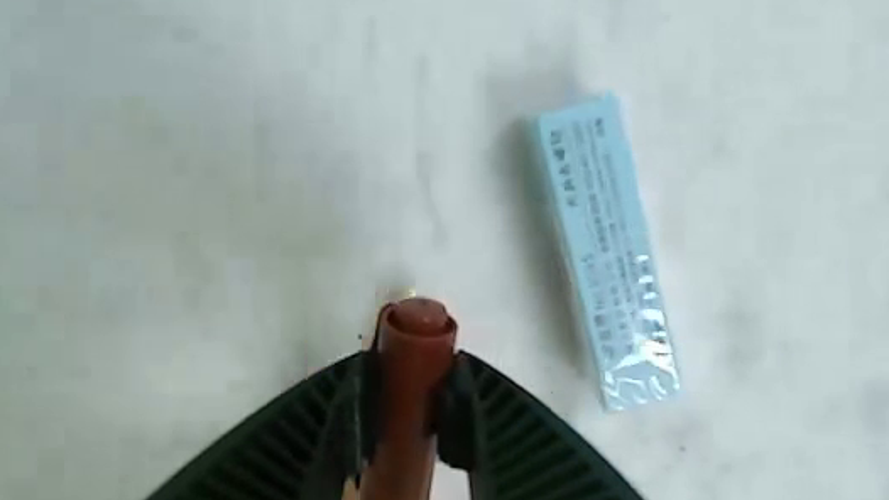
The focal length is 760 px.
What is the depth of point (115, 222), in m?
0.171
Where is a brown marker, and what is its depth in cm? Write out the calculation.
Position in the image: (418, 330)
Endpoints: (363, 478), (430, 485)
Apparent span = √((430 - 363)² + (485 - 478)²) = 67 px
True span ≈ 1.2 cm
Depth = focal length · true span / apparent span = 760 · 1.2 / 67 = 13.6 cm
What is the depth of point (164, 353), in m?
0.176
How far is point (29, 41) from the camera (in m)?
0.163
